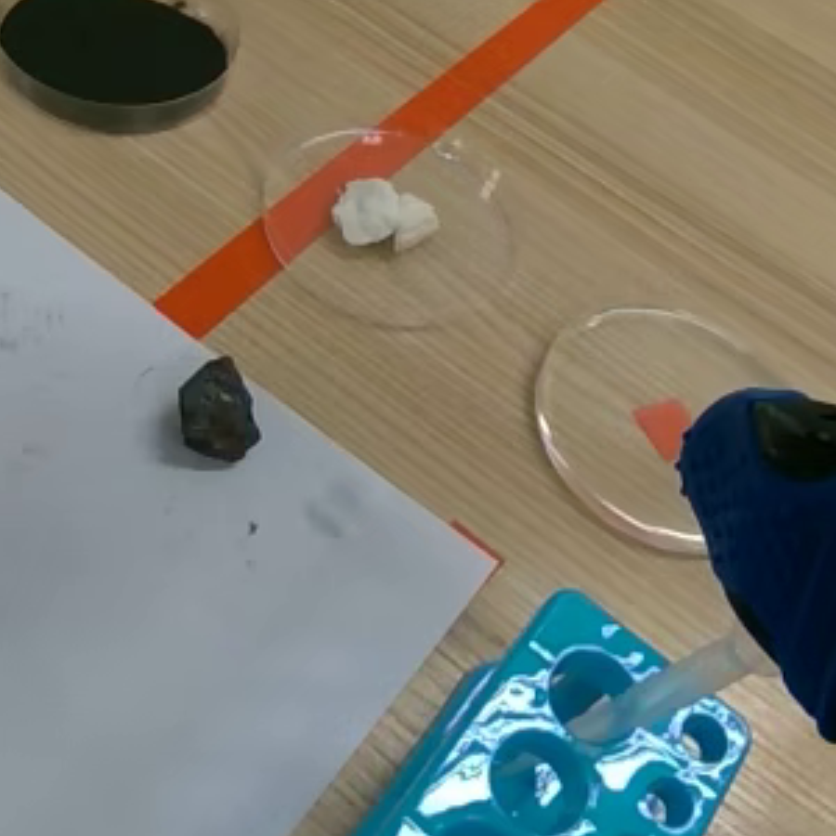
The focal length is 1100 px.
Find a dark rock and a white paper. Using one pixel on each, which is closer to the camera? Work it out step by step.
Dark rock: at (218, 430), depth ≈ 30.9 cm
White paper: at (65, 661), depth ≈ 27.8 cm
Depths: 27.8 < 30.9
Closer: white paper
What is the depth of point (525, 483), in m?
0.33
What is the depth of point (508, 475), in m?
0.34
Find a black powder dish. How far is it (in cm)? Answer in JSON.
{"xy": [115, 43], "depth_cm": 40.1}
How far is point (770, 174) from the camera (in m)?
0.44
